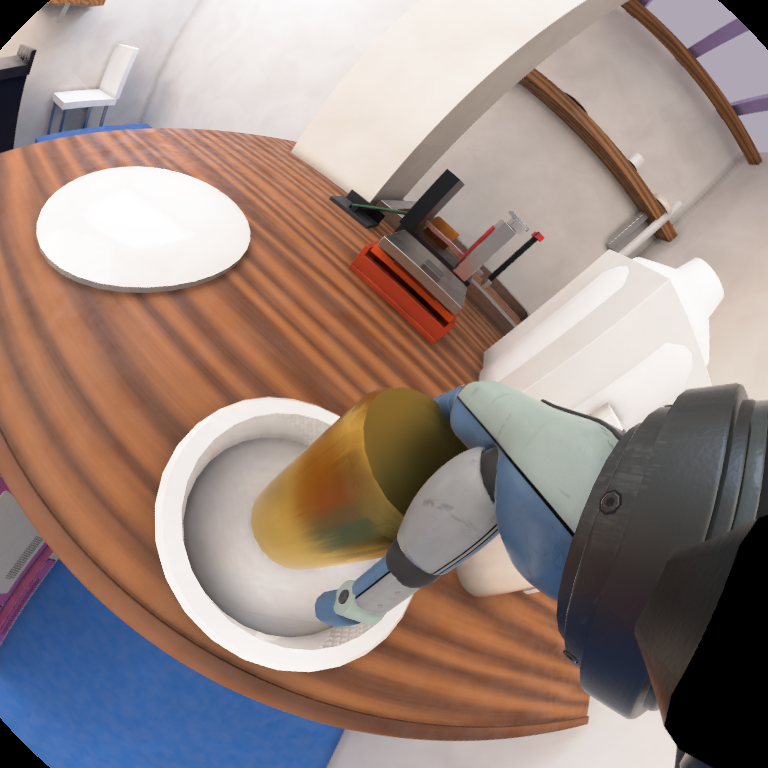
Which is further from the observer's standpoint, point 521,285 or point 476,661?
point 521,285

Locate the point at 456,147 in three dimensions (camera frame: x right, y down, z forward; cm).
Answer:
(41.5, -135.3, 135.7)

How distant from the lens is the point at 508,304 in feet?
4.48

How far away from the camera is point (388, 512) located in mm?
88

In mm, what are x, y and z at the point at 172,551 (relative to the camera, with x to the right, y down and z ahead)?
(-118, 94, 125)

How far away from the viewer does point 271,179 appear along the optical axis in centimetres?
58.9

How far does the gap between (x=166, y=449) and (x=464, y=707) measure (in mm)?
399

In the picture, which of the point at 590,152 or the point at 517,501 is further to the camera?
the point at 590,152

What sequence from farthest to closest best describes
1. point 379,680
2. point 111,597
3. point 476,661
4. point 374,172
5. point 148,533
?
point 374,172 → point 476,661 → point 379,680 → point 148,533 → point 111,597

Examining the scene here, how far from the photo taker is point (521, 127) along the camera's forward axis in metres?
1.17

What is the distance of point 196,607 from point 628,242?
7.158 feet

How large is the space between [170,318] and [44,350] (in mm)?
140

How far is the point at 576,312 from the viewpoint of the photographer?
469 mm

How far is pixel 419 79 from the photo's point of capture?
1.907 feet

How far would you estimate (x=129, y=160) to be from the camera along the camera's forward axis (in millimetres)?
317

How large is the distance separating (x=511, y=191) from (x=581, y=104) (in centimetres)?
76.4

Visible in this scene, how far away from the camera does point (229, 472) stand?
0.695 feet

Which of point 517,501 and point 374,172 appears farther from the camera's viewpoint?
point 374,172

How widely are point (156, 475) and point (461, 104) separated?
1076 mm

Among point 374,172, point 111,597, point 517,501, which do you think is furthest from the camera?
point 374,172

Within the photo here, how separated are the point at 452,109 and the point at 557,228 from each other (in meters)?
1.15

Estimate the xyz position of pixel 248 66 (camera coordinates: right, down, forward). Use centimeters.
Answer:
(-101.3, -237.3, 123.3)

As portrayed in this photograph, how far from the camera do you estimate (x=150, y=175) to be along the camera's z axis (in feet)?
1.00
